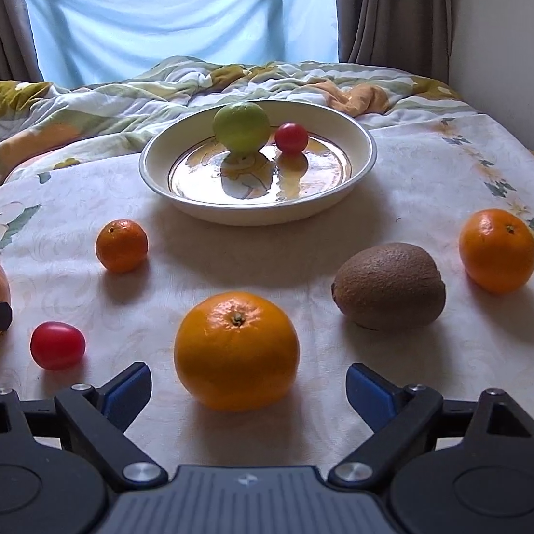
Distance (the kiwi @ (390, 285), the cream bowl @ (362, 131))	0.174 m
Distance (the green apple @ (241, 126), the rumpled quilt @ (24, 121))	0.876 m
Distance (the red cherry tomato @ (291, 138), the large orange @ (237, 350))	0.220 m
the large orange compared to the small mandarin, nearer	the large orange
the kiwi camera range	0.171 m
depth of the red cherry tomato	0.296 m
